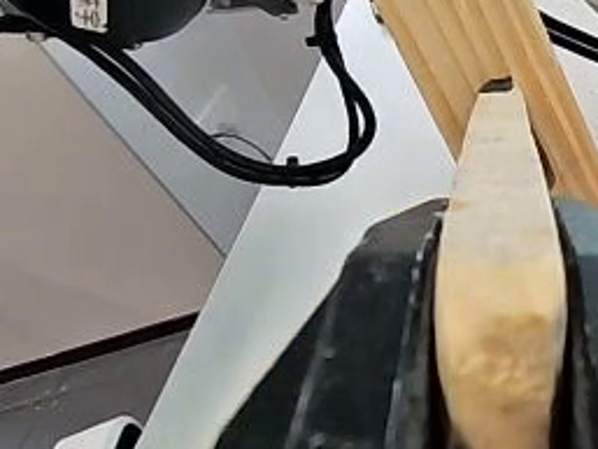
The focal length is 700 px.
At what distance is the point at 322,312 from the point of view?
0.070m

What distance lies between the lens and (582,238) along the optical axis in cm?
7.1

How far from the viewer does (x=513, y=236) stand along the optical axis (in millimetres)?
71

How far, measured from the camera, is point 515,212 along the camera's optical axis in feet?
0.251

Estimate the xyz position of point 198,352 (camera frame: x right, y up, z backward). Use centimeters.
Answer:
(-5.4, -7.2, -43.8)

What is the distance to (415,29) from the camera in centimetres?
15.8

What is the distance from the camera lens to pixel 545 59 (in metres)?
0.176

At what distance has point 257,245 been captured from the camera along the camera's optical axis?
0.510 m

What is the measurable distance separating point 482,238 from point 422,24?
9.9cm

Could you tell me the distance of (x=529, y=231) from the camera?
0.236ft

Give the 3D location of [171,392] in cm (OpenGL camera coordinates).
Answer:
(-6.5, -8.9, -41.8)

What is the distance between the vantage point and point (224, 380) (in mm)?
403

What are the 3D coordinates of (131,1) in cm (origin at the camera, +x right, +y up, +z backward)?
(-5.5, 7.7, -26.4)
